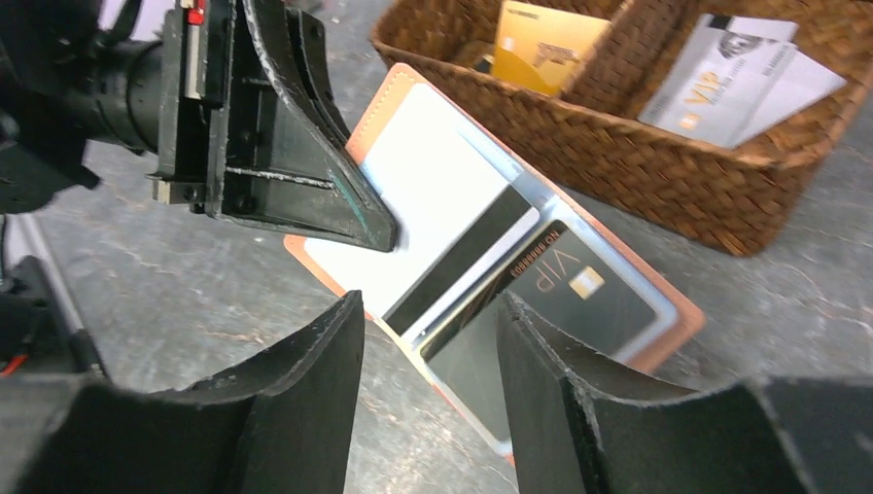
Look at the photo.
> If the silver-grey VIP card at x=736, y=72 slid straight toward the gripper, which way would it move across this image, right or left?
Left.
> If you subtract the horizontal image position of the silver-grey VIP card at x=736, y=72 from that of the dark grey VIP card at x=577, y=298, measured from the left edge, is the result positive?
No.
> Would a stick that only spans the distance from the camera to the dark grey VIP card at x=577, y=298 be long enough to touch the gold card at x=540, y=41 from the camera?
No.
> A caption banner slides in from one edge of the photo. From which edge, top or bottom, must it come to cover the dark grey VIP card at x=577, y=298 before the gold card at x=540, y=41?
Bottom.
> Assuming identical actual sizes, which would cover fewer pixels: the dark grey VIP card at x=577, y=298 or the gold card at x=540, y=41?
The gold card.
